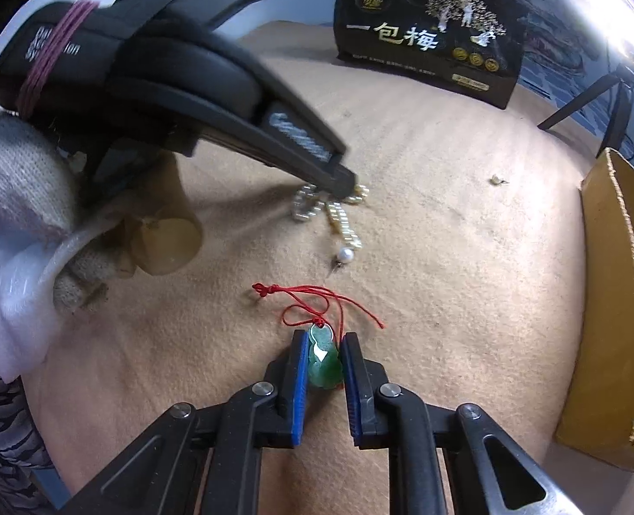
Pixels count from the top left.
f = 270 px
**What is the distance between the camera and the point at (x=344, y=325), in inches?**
Depth: 5.2in.

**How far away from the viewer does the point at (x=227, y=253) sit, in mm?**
Approximately 158mm.

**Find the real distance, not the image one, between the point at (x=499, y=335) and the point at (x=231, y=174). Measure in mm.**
It comes to 212mm.

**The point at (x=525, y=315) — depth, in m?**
I'd say 0.121m.

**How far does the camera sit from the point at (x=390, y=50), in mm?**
That's 250mm.

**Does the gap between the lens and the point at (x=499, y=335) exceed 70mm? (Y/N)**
Y

